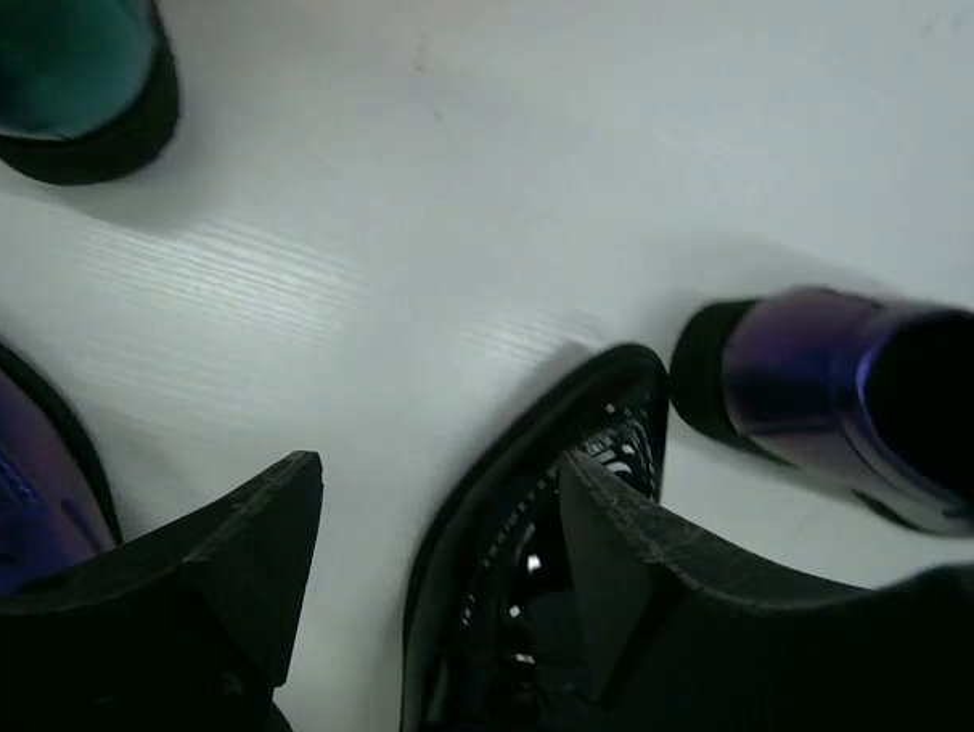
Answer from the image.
Work out how far the dark shoe located at (847,386) is from the camera's viewpoint. Answer in millimetres. No need to be exact.
227

Say whether the dark shoe located at (847,386) is left of the gripper.
nope

